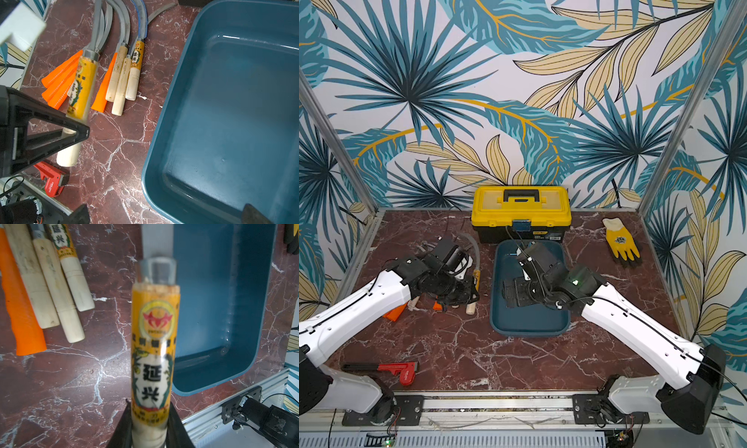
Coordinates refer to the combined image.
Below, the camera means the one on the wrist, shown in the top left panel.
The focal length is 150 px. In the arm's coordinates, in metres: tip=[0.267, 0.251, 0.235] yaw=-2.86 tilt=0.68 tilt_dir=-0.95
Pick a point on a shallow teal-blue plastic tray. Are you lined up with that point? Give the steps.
Shallow teal-blue plastic tray: pixel (244, 121)
Where the gripper would land if lowered vertically: (193, 172)
Error right in the picture ≈ 0.099 m
Error up in the picture ≈ 0.092 m
Picture right, in the arm's axes = (cos(yaw), sin(yaw)) = (cos(-2.86), sin(-2.86)) = (-0.961, -0.278)
Picture up, in the arm's axes = (-sin(yaw), cos(yaw)) = (0.278, -0.961)
Move = error right × picture right + error up × picture up = 0.099 × (-0.961, -0.278) + 0.092 × (0.278, -0.961) = (-0.070, -0.116) m
Goal = tip + move = (0.267, 0.251) + (-0.070, -0.116) = (0.197, 0.135) m
Distance to move = √((-0.070)² + (-0.116)²) = 0.135 m
Lined up (within 0.02 m)? 0.135 ≥ 0.02, so no
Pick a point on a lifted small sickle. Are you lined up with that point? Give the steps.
Lifted small sickle: pixel (83, 84)
Where the gripper would land if lowered vertically: (193, 172)
Error right in the picture ≈ -0.109 m
Error up in the picture ≈ 0.105 m
Picture right, in the arm's axes = (cos(yaw), sin(yaw)) = (cos(-2.86), sin(-2.86)) = (-0.961, -0.278)
Picture up, in the arm's axes = (-sin(yaw), cos(yaw)) = (0.278, -0.961)
Move = error right × picture right + error up × picture up = -0.109 × (-0.961, -0.278) + 0.105 × (0.278, -0.961) = (0.134, -0.071) m
Goal = tip + move = (0.267, 0.251) + (0.134, -0.071) = (0.401, 0.180) m
Distance to move = √(0.134² + (-0.071)²) = 0.152 m
Lined up (within 0.02 m)? 0.152 ≥ 0.02, so no
